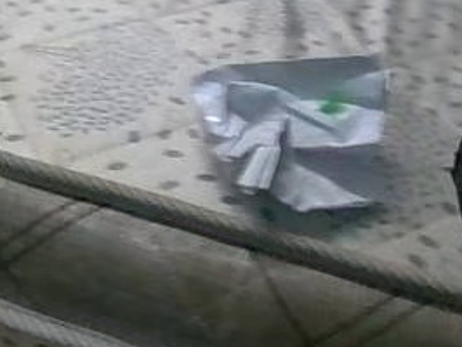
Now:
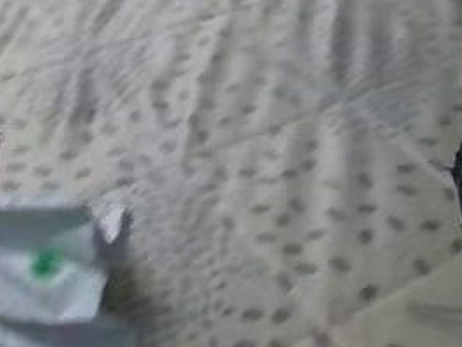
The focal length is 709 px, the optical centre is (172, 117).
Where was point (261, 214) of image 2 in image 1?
[459, 108]
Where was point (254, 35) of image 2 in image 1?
out of view
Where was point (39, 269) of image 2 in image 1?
[325, 110]
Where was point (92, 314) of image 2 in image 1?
[375, 141]
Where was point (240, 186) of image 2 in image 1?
[437, 88]
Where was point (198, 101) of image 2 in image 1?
[389, 27]
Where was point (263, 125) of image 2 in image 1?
[446, 48]
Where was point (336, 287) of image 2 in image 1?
out of view
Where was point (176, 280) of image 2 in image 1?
[400, 146]
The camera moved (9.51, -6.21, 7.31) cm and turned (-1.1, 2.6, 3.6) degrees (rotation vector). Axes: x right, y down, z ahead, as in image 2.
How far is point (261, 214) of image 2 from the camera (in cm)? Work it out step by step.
In image 1: (459, 108)
Lens distortion: small
Corrected for the turn = (459, 108) rotated by (1.1, -2.6, -3.6) degrees = (421, 78)
Disparity in x = 421 - 261 = 160 px
Pixels from centre = 421 - 172 = 249 px
Depth = (focal length · move right - pixels from centre · move ahead) / disparity = (709 · 9.51 - 249 · 7.31) / 160 = (6742.59 - 1820.19) / 160 = 4922.4 / 160 = 30.8 cm
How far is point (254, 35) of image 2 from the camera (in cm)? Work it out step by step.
In image 1: out of view, so can't triangulate
Depth ≈ 41.1 cm
